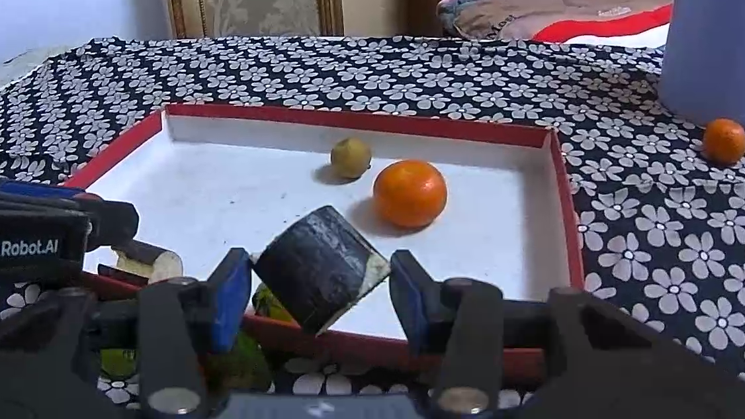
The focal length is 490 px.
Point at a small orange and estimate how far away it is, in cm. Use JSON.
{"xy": [409, 190], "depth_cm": 28.3}
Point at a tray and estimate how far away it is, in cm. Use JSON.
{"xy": [214, 178], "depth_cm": 36.9}
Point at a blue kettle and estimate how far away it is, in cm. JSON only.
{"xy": [729, 47], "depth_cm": 34.5}
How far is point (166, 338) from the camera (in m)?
0.073
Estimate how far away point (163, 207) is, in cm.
34.1
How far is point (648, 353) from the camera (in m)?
0.058
